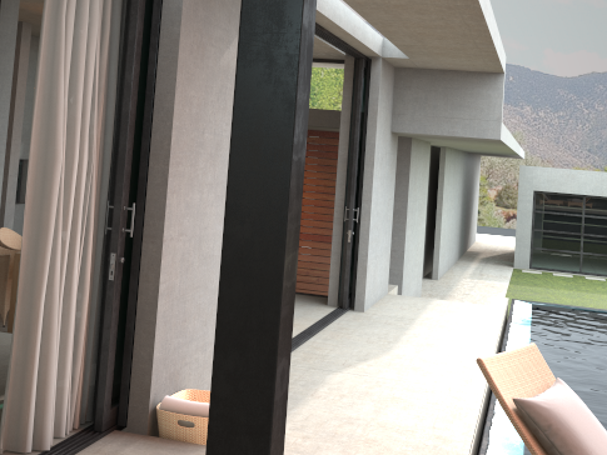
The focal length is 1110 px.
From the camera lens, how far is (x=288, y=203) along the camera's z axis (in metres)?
2.09

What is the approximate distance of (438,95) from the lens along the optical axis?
1560cm

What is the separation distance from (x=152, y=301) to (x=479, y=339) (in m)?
7.43

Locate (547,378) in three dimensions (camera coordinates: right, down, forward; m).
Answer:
(1.14, 0.69, 5.54)

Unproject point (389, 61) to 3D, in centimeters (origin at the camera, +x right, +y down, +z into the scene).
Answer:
(117, -223, 1494)

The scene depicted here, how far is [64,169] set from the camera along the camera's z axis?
589 cm

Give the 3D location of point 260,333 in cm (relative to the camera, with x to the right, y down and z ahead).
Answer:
(-8, 19, 211)

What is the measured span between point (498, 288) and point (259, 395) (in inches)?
919

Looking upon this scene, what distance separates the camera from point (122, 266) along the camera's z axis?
6.33m

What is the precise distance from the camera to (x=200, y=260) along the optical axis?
7143 mm

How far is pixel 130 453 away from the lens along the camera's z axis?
6055 millimetres

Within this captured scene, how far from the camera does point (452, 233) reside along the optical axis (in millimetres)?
28991

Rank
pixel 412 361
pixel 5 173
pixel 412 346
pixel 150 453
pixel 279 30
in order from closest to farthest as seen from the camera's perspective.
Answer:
pixel 279 30, pixel 150 453, pixel 412 361, pixel 412 346, pixel 5 173

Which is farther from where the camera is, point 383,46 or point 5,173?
point 383,46

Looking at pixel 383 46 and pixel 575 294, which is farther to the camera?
pixel 575 294

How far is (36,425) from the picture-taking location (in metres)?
5.82

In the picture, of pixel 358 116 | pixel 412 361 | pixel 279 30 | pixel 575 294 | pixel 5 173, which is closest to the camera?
pixel 279 30

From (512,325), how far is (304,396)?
5994 millimetres

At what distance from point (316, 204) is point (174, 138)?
12734mm

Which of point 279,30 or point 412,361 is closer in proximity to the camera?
point 279,30

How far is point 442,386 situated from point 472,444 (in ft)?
6.42

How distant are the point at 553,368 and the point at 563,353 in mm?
1064

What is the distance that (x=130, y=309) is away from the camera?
6.43 m
